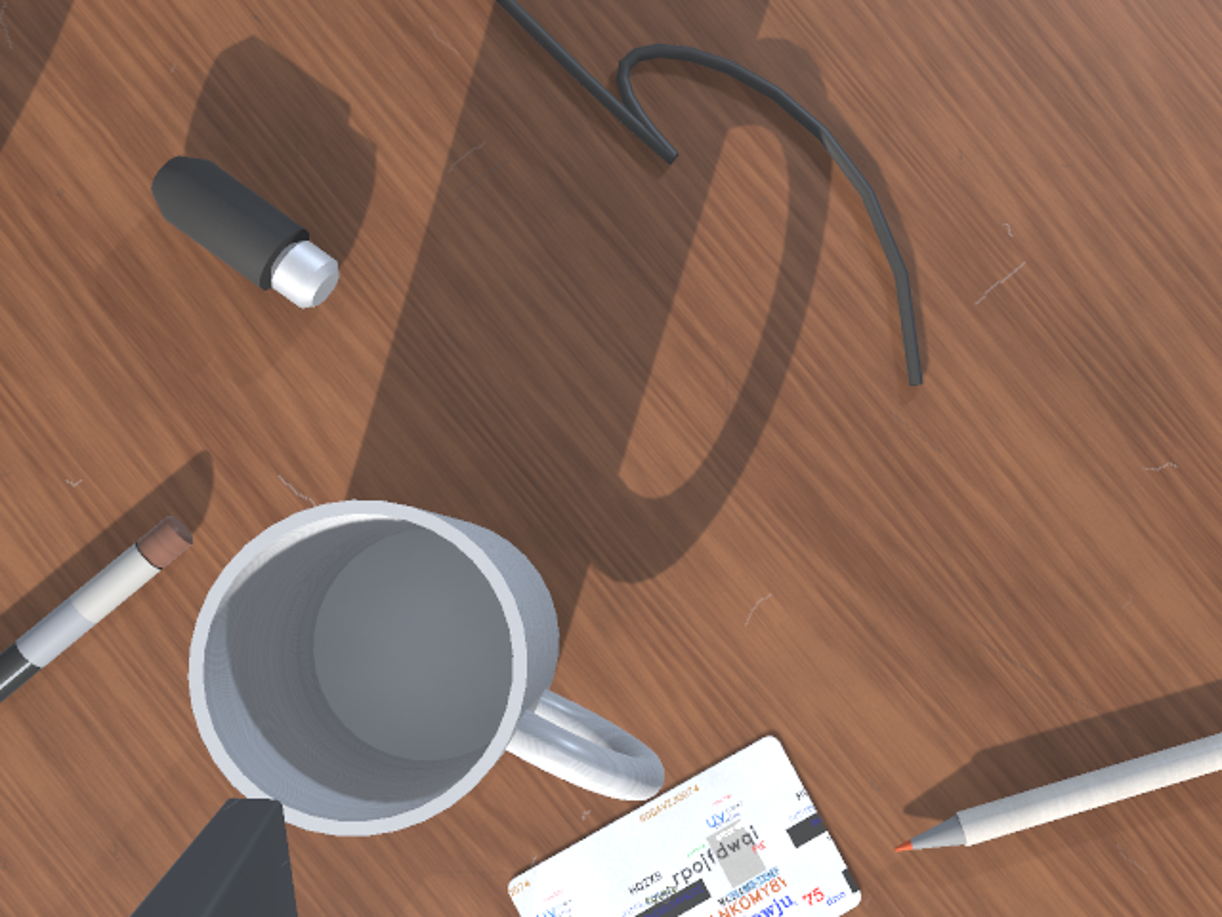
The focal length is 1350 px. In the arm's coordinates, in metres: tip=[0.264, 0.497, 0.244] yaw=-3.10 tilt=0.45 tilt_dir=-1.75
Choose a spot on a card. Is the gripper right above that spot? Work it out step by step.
Card: at (703, 853)
Where the gripper would land: (702, 690)
Gap right in the picture ≈ 0.001 m
Gap up in the picture ≈ -0.045 m
Picture right, in the arm's axes = (cos(yaw), sin(yaw)) = (cos(-3.10), sin(-3.10)) = (-0.999, -0.042)
Picture up, in the arm's axes = (-sin(yaw), cos(yaw)) = (0.042, -0.999)
Move = gap right × picture right + gap up × picture up = 0.001 × (-0.999, -0.042) + (-0.045) × (0.042, -0.999) = (-0.003, 0.045) m
Target = tip + move = (0.264, 0.497) + (-0.003, 0.045) = (0.261, 0.542) m
Length of the move = √((-0.003)² + 0.045²) = 0.045 m
Lined up (within 0.02 m)? 0.045 ≥ 0.02, so no
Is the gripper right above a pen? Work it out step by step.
Pen: at (1119, 782)
Where the gripper would land: (702, 690)
Gap right in the picture ≈ 0.118 m
Gap up in the picture ≈ -0.024 m
Picture right, in the arm's axes = (cos(yaw), sin(yaw)) = (cos(-3.10), sin(-3.10)) = (-0.999, -0.042)
Picture up, in the arm's axes = (-sin(yaw), cos(yaw)) = (0.042, -0.999)
Move = gap right × picture right + gap up × picture up = 0.118 × (-0.999, -0.042) + (-0.024) × (0.042, -0.999) = (-0.119, 0.019) m
Target = tip + move = (0.264, 0.497) + (-0.119, 0.019) = (0.145, 0.516) m
Length of the move = √((-0.119)² + 0.019²) = 0.121 m
Lined up (within 0.02 m)? 0.121 ≥ 0.02, so no
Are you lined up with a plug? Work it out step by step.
Plug: at (243, 230)
Where the gripper would land: (702, 690)
Gap right in the picture ≈ -0.129 m
Gap up in the picture ≈ 0.123 m
Picture right, in the arm's axes = (cos(yaw), sin(yaw)) = (cos(-3.10), sin(-3.10)) = (-0.999, -0.042)
Picture up, in the arm's axes = (-sin(yaw), cos(yaw)) = (0.042, -0.999)
Move = gap right × picture right + gap up × picture up = -0.129 × (-0.999, -0.042) + 0.123 × (0.042, -0.999) = (0.134, -0.117) m
Target = tip + move = (0.264, 0.497) + (0.134, -0.117) = (0.398, 0.380) m
Length of the move = √(0.134² + (-0.117)²) = 0.178 m
Lined up (within 0.02 m)? 0.178 ≥ 0.02, so no
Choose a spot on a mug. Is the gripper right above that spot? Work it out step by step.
Mug: at (390, 671)
Where the gripper would land: (702, 690)
Gap right in the picture ≈ -0.088 m
Gap up in the picture ≈ 0.004 m
Picture right, in the arm's axes = (cos(yaw), sin(yaw)) = (cos(-3.10), sin(-3.10)) = (-0.999, -0.042)
Picture up, in the arm's axes = (-sin(yaw), cos(yaw)) = (0.042, -0.999)
Move = gap right × picture right + gap up × picture up = -0.088 × (-0.999, -0.042) + 0.004 × (0.042, -0.999) = (0.088, 0.000) m
Target = tip + move = (0.264, 0.497) + (0.088, 0.000) = (0.352, 0.497) m
Length of the move = √(0.088² + 0.000²) = 0.088 m
Lined up (within 0.02 m)? 0.088 ≥ 0.02, so no
